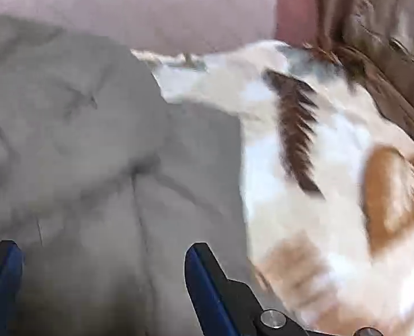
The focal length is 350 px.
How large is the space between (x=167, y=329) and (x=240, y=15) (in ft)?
1.450

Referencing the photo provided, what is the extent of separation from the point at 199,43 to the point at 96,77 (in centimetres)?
28.6

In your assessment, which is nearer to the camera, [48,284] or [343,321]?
[48,284]

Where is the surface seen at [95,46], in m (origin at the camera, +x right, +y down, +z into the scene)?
(-0.090, -0.103, 0.273)

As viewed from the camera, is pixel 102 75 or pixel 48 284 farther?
pixel 102 75

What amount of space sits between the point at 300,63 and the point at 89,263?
42.1 cm

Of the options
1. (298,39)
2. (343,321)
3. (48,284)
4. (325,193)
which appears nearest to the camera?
(48,284)

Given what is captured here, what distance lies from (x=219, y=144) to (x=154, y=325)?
0.137 meters

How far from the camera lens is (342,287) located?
262 millimetres

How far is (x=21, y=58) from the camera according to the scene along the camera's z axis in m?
0.241

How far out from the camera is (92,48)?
10.67 inches

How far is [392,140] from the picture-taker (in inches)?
15.57

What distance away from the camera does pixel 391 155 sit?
374 mm

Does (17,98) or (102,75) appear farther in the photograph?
(102,75)

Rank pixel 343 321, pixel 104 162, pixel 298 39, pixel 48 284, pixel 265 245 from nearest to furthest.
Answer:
1. pixel 48 284
2. pixel 104 162
3. pixel 343 321
4. pixel 265 245
5. pixel 298 39

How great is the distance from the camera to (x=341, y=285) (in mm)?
264

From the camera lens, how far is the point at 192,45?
1.628 feet

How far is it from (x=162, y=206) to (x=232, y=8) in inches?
14.66

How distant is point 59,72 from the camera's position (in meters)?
0.236

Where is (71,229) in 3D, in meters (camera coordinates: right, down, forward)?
(-0.078, 0.037, 0.192)

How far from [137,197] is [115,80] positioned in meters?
0.094

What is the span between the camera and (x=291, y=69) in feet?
1.557

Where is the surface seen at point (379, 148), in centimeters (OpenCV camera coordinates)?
(20.6, -2.0, 37.9)
